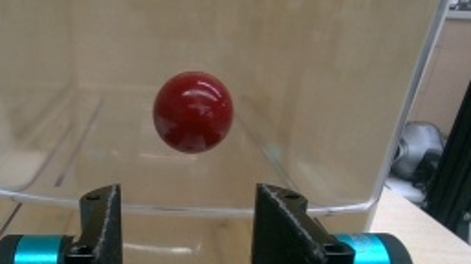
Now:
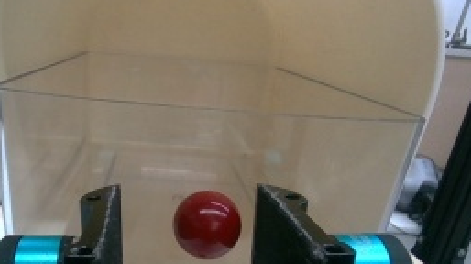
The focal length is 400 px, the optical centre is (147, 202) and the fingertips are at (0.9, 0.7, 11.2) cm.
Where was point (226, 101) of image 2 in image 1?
[221, 36]
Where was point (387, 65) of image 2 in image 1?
out of view
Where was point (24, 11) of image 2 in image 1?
out of view
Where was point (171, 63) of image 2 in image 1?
out of view
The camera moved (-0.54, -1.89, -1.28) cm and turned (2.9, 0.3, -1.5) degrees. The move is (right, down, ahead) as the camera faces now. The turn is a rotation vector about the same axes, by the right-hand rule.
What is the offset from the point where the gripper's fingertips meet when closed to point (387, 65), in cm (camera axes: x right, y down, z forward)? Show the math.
Match in image 1: out of view, so can't triangulate
Estimated depth ≈ 12.7 cm
Right of the camera = (x - centre x) · depth / focal length = (387 - 147) · 12.7 / 400 = 7.6 cm
Down from the camera = (y - centre y) · depth / focal length = (65 - 202) · 12.7 / 400 = -4.3 cm
From the fingertips = (right, down, depth) - fingertips = (7.6, -4.3, 12.7) - (0.9, 0.7, 11.2) = (6.7, -5.0, 1.5) cm
Between the fingers? no
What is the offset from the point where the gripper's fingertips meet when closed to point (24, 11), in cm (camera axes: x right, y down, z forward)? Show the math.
Match in image 1: out of view, so can't triangulate
Estimated depth ≈ 13.6 cm
Right of the camera = (x - centre x) · depth / focal length = (24 - 147) · 13.6 / 400 = -4.2 cm
Down from the camera = (y - centre y) · depth / focal length = (11 - 202) · 13.6 / 400 = -6.5 cm
From the fingertips = (right, down, depth) - fingertips = (-4.2, -6.5, 13.6) - (0.9, 0.7, 11.2) = (-5.1, -7.2, 2.4) cm
Between the fingers? no
